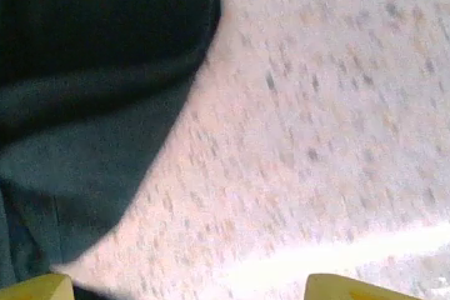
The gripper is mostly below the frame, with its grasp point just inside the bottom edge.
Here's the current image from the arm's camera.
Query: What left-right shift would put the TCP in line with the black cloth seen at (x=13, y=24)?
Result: Around 2.7 in to the left.
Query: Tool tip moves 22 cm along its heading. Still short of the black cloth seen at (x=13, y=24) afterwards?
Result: Nope
